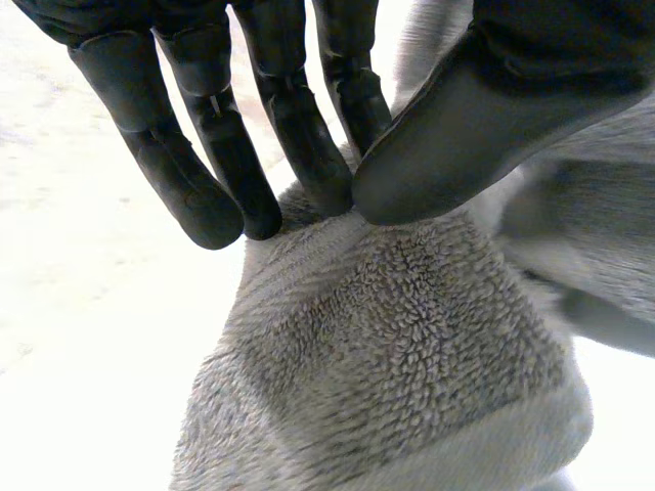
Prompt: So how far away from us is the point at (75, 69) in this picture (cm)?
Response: 53.6

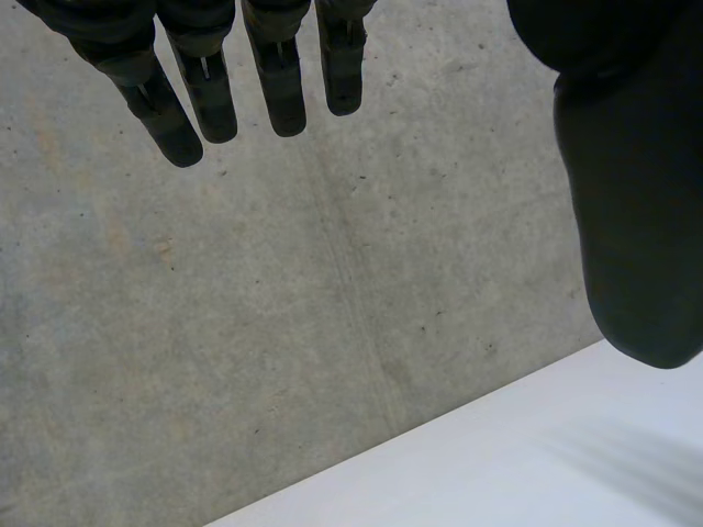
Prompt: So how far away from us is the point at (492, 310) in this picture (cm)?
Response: 76.8

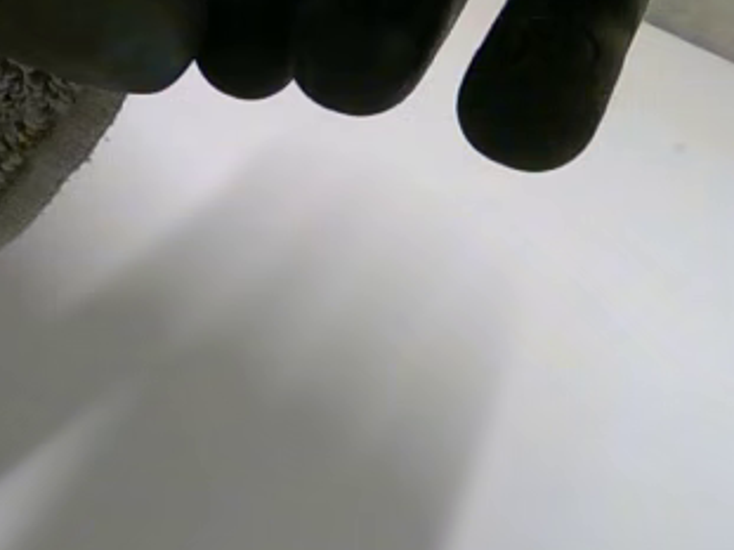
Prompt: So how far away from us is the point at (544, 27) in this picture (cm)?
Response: 11.1

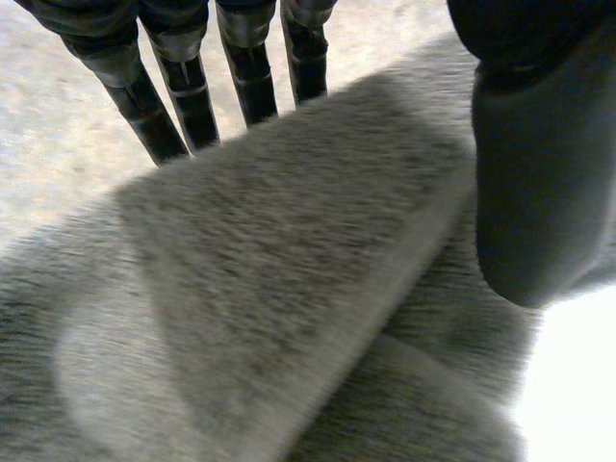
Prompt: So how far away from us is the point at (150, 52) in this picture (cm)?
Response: 54.7

